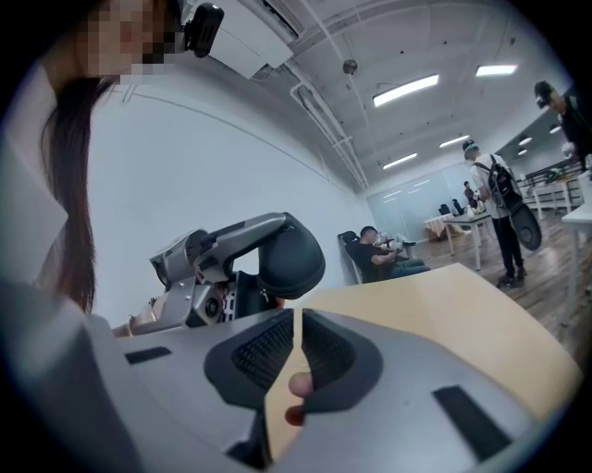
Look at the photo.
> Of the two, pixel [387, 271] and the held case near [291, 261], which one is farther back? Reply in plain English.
In this photo, of pixel [387, 271] and the held case near [291, 261], the more distant one is pixel [387, 271].
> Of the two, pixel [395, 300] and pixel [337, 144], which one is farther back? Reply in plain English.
In this photo, of pixel [395, 300] and pixel [337, 144], the more distant one is pixel [337, 144].
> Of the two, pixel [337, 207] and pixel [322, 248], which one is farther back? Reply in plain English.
In this photo, of pixel [337, 207] and pixel [322, 248], the more distant one is pixel [337, 207].
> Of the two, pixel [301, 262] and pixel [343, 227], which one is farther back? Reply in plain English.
In this photo, of pixel [301, 262] and pixel [343, 227], the more distant one is pixel [343, 227].
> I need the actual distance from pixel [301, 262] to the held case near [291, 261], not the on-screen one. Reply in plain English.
Pixel [301, 262] and the held case near [291, 261] sit about 0.01 meters from each other.
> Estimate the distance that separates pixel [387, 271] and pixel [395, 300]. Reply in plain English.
The vector from pixel [387, 271] to pixel [395, 300] has a length of 1.05 meters.
